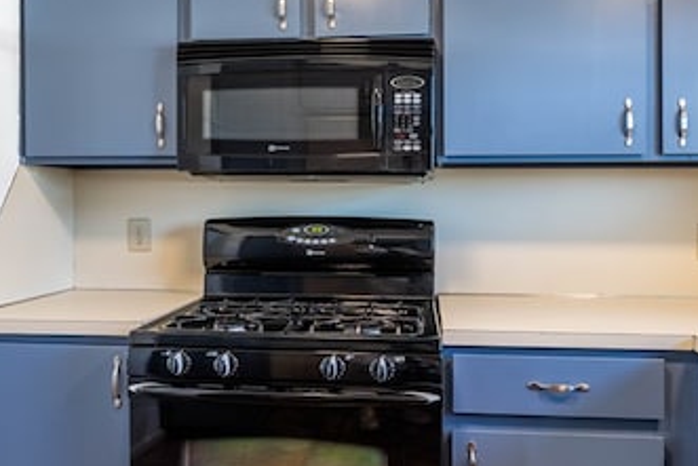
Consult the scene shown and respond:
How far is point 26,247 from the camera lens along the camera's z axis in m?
2.13

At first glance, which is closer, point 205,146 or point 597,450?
point 597,450

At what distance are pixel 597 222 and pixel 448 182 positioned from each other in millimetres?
515

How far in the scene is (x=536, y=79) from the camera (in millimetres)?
1917

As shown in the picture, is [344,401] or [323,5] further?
[323,5]

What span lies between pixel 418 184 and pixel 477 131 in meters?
0.38

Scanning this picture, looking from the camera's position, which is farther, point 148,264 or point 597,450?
point 148,264

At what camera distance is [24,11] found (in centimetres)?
208

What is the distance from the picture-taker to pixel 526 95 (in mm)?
1919

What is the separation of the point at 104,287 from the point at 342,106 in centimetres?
116

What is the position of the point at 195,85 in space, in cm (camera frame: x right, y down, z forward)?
(-44, -42, 192)

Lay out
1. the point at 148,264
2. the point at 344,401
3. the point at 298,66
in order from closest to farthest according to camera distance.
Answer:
the point at 344,401
the point at 298,66
the point at 148,264

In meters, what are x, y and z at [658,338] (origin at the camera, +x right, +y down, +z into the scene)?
(0.75, 0.25, 1.58)

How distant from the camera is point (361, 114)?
1.85 m

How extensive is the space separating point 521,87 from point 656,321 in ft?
2.46

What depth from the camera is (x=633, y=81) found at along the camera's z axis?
1889mm

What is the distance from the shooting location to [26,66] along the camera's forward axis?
209 centimetres

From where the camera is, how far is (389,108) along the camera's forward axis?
183 cm

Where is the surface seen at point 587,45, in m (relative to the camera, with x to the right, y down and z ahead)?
(0.68, -0.54, 1.90)

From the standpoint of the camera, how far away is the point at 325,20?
6.46 ft

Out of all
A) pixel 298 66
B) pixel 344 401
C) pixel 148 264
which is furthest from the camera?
pixel 148 264

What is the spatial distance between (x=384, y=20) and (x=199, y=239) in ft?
3.27

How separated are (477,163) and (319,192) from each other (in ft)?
1.93
